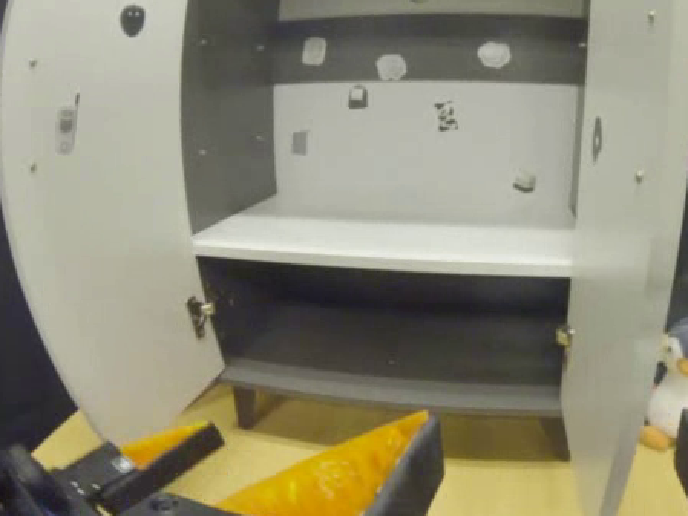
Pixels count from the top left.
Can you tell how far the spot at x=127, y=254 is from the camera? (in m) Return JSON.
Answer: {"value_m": 0.497}
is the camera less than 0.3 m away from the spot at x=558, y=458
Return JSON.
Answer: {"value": false}
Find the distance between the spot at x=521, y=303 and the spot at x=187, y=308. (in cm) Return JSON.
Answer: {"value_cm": 52.6}
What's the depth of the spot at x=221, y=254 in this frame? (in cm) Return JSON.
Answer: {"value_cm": 60.1}
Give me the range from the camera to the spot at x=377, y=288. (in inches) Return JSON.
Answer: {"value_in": 33.7}
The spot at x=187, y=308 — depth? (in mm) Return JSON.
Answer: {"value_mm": 605}
